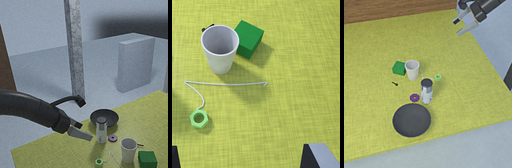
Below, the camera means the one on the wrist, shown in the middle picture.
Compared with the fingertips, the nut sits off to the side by 3 in to the left.
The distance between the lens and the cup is 16 in.
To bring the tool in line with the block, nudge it right.
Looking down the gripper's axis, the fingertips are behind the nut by 9 in.
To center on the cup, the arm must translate left.
